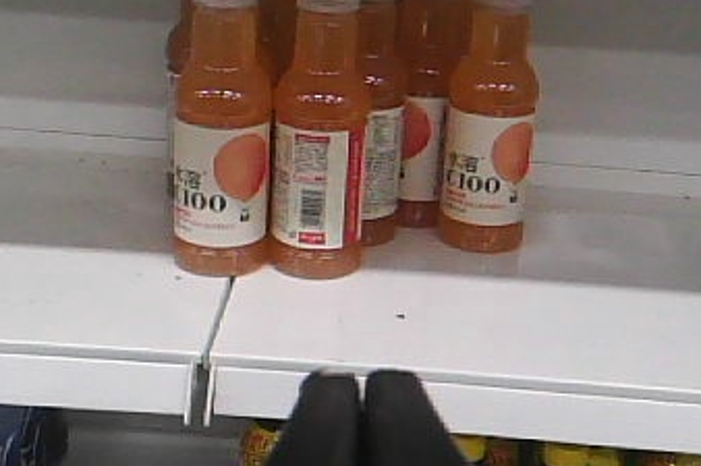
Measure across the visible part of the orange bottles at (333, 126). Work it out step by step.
Real span ≈ 5.7 cm
Edge pixels: (275, 125), (365, 128)
Span in pixels = √((365 − 275)² + (128 − 125)²) = 90 px
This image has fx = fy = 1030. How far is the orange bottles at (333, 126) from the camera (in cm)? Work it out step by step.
Distance = focal length × real span ÷ span in pixels = 1030 × 5.7 ÷ 90 = 65.2 cm
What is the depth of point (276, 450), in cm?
9.4
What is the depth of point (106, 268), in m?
0.680
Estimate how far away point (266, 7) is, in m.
0.674
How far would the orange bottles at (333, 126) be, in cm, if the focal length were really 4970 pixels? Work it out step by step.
Distance = focal length × real span ÷ span in pixels = 4970 × 5.7 ÷ 90 = 314.8 cm
